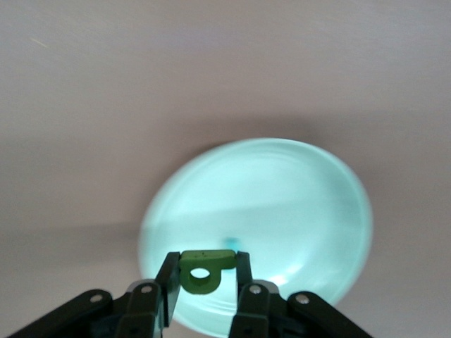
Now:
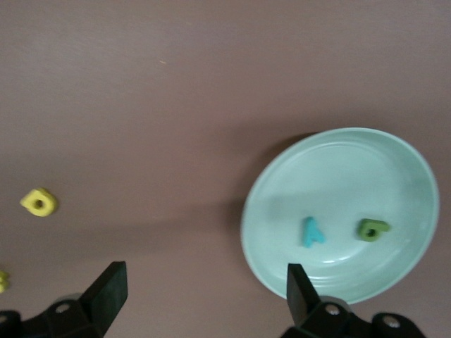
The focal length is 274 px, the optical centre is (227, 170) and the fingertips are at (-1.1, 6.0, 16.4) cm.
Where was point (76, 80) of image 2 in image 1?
out of view
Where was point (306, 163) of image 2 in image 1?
[224, 176]
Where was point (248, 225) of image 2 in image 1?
[152, 250]
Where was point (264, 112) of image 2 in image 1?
[174, 114]
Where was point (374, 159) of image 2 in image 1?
[302, 175]
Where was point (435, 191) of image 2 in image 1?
[365, 213]
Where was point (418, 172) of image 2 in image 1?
[347, 192]
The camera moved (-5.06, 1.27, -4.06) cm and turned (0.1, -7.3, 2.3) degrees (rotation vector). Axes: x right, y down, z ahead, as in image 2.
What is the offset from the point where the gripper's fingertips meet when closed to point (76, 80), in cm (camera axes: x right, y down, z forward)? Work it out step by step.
In image 1: out of view, so can't triangulate
Estimated depth ~ 24.5 cm
Right of the camera ~ -13.7 cm
Down from the camera ~ -8.1 cm
From the fingertips = (right, down, depth) - fingertips = (-13.7, -8.1, 24.5) - (-1.1, 6.0, 16.4) = (-12.6, -14.1, 8.1) cm
If I closed now, would that point be between the fingertips? no
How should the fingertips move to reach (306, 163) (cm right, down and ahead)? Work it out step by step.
In image 1: (224, 176)
Lens distortion: small
Without the rotation = (224, 176) rotated by (-0.1, 7.3, -2.3) degrees = (259, 176)
Parallax in x = 259 - 306 = -47 px
Pixels from centre = 259 - 227 = 32 px
Depth = (focal length * move right - pixels from centre * move ahead) / parallax = (274 * (-5.06) - 32 * (-4.06)) / (-47) = (-1386.44 - (-129.92)) / (-47) = -1256.52 / (-47) = 26.7 cm
Right of the camera = (x - centre x) * depth / focal length = (306 - 227) * 26.7 / 274 = 7.7 cm
Down from the camera = (y - centre y) * depth / focal length = (163 - 170) * 26.7 / 274 = -0.7 cm
From the fingertips = (right, down, depth) - fingertips = (7.7, -0.7, 26.7) - (-1.1, 6.0, 16.4) = (8.8, -6.7, 10.3) cm
If I closed now, would that point be between the fingertips? no
